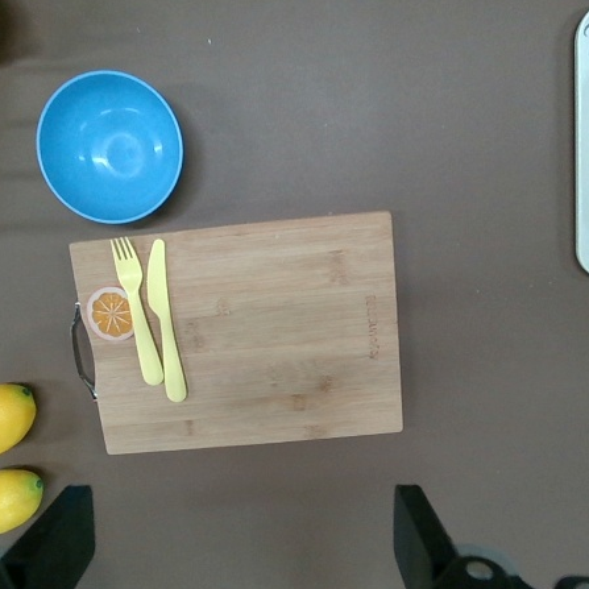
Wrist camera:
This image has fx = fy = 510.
**How far is the orange at (110, 318) from me, looking through this camera, in inches?**
about 21.1 inches

**Give your best guess for how wide the orange at (110, 318) is. I need it in inches.**
about 1.7 inches

**How far does the camera sit from the cutting board, in inches?**
about 21.1 inches

